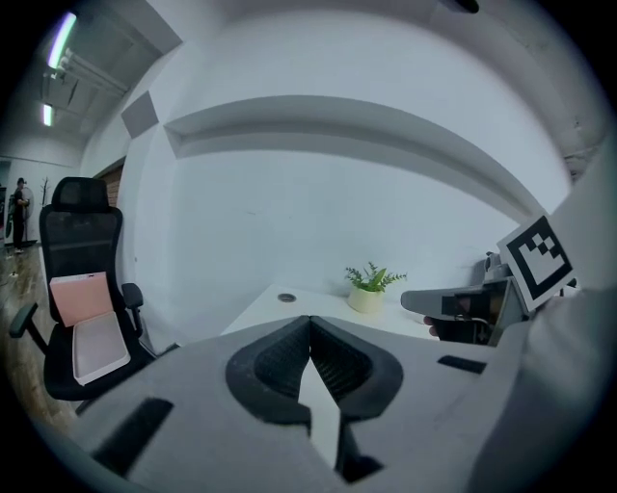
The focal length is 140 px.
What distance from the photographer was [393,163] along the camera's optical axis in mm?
513

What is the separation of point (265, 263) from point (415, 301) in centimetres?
54.6

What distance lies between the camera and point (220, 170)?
0.583m

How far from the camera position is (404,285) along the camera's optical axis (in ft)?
1.819

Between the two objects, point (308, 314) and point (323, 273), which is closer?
point (308, 314)

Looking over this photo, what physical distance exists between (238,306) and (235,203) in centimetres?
48.2

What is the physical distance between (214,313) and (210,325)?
10.3 centimetres

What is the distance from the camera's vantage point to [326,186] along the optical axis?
1.806ft

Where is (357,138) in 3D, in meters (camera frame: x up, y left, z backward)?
(0.454, -0.208, -0.516)

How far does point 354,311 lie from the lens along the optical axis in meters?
0.457

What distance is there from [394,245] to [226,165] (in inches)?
32.77

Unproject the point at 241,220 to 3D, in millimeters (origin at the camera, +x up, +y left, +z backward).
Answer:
(104, 289, -592)

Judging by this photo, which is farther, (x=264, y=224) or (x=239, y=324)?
(x=264, y=224)

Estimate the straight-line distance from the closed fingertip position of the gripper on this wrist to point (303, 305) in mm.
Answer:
384

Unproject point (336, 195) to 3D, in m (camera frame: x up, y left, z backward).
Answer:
(0.194, -0.114, -0.550)

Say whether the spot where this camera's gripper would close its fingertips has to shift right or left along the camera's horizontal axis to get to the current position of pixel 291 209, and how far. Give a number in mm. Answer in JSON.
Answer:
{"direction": "left", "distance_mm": 74}

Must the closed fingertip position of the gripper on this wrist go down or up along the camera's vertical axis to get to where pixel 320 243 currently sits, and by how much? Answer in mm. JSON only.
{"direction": "up", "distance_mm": 61}

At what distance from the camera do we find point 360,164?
0.529 m

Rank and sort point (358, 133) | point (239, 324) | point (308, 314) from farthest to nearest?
point (358, 133)
point (308, 314)
point (239, 324)

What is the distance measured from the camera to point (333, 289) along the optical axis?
1.911ft

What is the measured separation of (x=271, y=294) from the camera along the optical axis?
0.508m

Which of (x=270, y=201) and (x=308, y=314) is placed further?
(x=270, y=201)

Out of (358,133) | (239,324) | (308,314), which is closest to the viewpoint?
(239,324)

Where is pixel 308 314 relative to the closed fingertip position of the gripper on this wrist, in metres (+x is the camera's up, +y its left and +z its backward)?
(-0.158, 0.008, -0.305)

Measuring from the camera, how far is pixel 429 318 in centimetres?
13.3

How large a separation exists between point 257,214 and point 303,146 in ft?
1.130

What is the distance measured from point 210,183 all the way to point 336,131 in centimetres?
62.6
